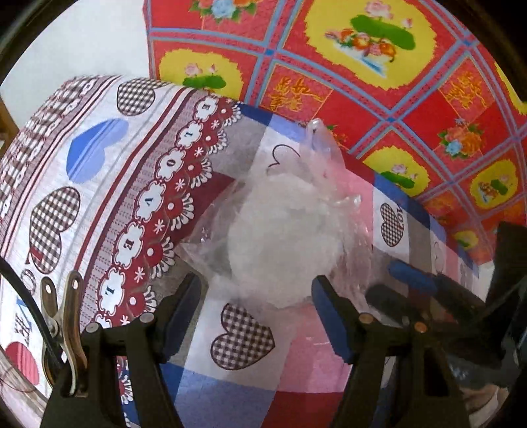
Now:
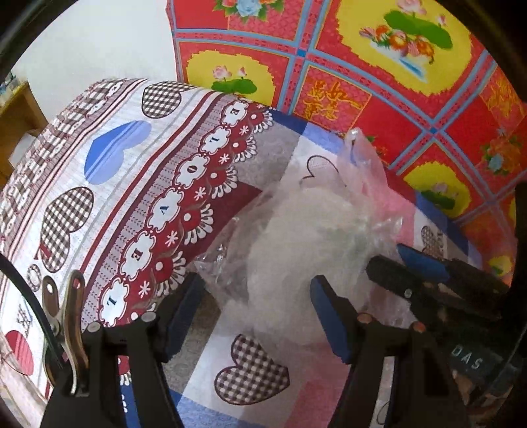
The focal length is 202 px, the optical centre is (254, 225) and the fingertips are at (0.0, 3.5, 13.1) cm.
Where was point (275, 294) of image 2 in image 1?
[253, 266]
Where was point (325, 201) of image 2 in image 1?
[290, 185]
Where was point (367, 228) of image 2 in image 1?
[328, 206]
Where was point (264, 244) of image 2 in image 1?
[240, 225]
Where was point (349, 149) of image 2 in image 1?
[311, 137]
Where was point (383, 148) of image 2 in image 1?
[343, 136]
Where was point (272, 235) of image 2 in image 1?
[246, 216]
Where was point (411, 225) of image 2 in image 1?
[370, 202]
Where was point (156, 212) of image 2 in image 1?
[142, 204]
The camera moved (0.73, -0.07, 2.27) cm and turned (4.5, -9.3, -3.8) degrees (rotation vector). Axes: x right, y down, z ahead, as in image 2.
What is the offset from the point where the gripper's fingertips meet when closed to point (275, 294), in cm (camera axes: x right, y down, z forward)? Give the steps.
In image 1: (253, 266)
Lens distortion: too large to triangulate
Estimated depth ≈ 12.2 cm
Right of the camera ≈ 1.3 cm
Down from the camera ≈ 4.4 cm
Offset = (right, down, depth) - fingertips = (1.3, 4.4, 12.2) - (0.0, 3.5, 13.1) = (1.3, 0.9, -0.9) cm
Would closing now pinch that exact spot? yes
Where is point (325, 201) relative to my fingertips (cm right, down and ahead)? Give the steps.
In image 1: (290, 185)
Lens distortion: small
Corrected for the turn = (290, 185) rotated by (-4.5, 9.3, 3.8) degrees = (327, 204)
Shift in y = 204 - 201 = 3 px, too small to triangulate
Estimated depth ≈ 15.0 cm
Right of the camera ≈ 5.5 cm
Down from the camera ≈ -1.8 cm
Offset = (right, down, depth) - fingertips = (5.5, -1.8, 15.0) - (0.0, 3.5, 13.1) = (5.5, -5.3, 1.9) cm
Would closing now pinch that exact spot? no
